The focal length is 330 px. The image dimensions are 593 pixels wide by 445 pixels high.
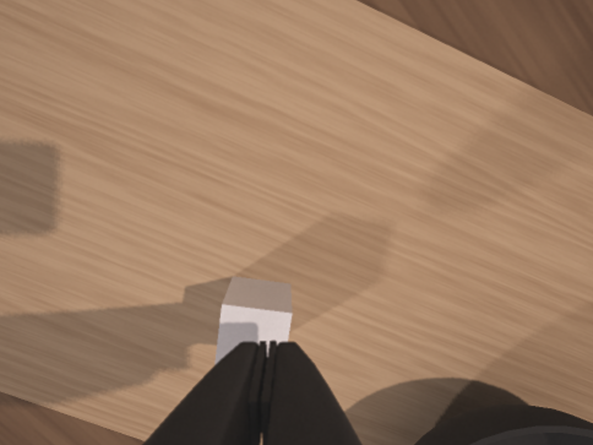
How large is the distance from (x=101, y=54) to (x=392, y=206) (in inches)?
5.30

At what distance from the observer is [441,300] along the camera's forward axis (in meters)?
0.156

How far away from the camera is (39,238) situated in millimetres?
142

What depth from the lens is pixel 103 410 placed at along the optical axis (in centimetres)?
16.4

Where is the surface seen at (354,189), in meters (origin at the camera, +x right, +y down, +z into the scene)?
(0.025, -0.015, 0.142)

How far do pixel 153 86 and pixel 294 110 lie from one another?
0.058 m

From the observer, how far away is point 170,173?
0.138 m

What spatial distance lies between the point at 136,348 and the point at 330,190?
11.5cm

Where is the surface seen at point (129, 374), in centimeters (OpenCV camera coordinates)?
(-7.9, 7.1, 16.0)

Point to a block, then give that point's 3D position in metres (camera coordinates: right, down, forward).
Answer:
[254, 314], at (-0.016, 0.034, 0.126)

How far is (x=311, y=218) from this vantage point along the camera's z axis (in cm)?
14.5

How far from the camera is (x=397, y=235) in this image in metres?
0.148

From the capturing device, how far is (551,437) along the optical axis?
166mm

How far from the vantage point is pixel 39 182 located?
0.137m

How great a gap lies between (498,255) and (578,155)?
54 millimetres
